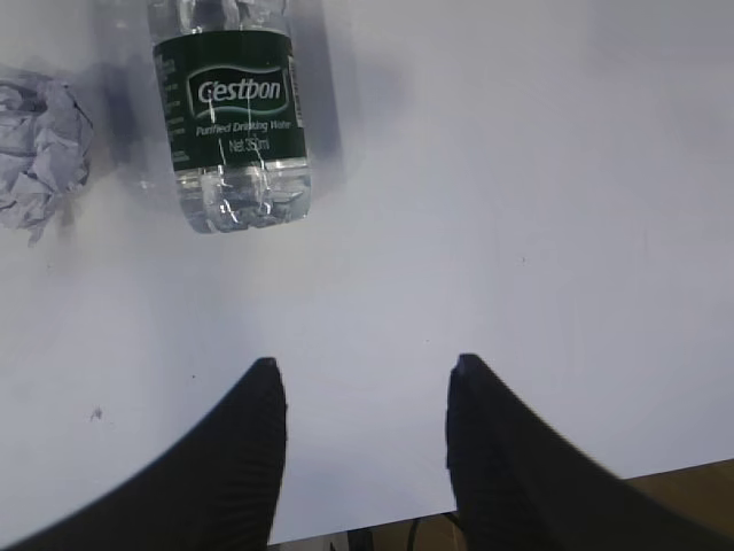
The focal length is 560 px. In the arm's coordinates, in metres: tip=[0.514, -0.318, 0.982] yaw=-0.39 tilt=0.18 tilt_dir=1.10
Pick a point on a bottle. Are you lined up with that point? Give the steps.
Bottle: at (223, 52)
Spot straight below the gripper: (352, 215)
Gap right in the image ≈ -0.053 m
Gap up in the image ≈ 0.077 m
Image right, in the arm's axes = (cos(yaw), sin(yaw)) = (cos(-0.39), sin(-0.39)) = (0.925, -0.380)
Image up, in the arm's axes = (-sin(yaw), cos(yaw)) = (0.380, 0.925)
Move = gap right * image right + gap up * image up = -0.053 * (0.925, -0.380) + 0.077 * (0.380, 0.925) = (-0.020, 0.091) m
Goal = tip + move = (0.514, -0.318) + (-0.020, 0.091) = (0.494, -0.227) m
Length of the move = sqrt((-0.020)^2 + 0.091^2) = 0.093 m
Lined up (within 0.02 m)? 0.093 >= 0.02, so no
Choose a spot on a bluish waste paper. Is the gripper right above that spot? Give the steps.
Bluish waste paper: at (44, 125)
Spot straight below the gripper: (352, 215)
Gap right in the image ≈ -0.131 m
Gap up in the image ≈ 0.047 m
Image right, in the arm's axes = (cos(yaw), sin(yaw)) = (cos(-0.39), sin(-0.39)) = (0.925, -0.380)
Image up, in the arm's axes = (-sin(yaw), cos(yaw)) = (0.380, 0.925)
Move = gap right * image right + gap up * image up = -0.131 * (0.925, -0.380) + 0.047 * (0.380, 0.925) = (-0.103, 0.093) m
Goal = tip + move = (0.514, -0.318) + (-0.103, 0.093) = (0.411, -0.225) m
Length of the move = sqrt((-0.103)^2 + 0.093^2) = 0.139 m
Lined up (within 0.02 m)? 0.139 >= 0.02, so no
